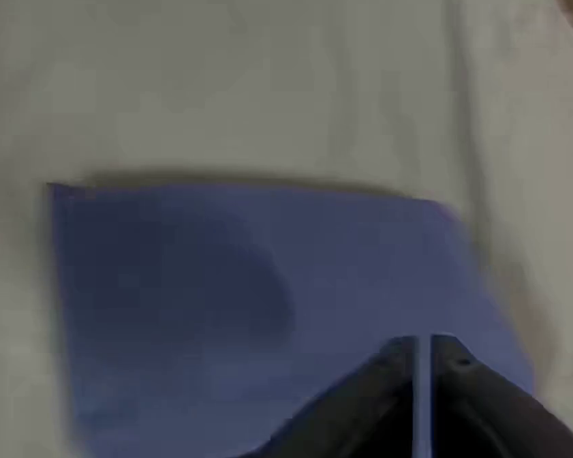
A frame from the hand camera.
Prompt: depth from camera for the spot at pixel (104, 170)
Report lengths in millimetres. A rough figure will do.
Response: 172mm

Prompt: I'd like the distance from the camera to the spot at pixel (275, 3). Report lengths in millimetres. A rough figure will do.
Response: 225mm

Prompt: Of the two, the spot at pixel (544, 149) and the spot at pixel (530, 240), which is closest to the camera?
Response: the spot at pixel (530, 240)

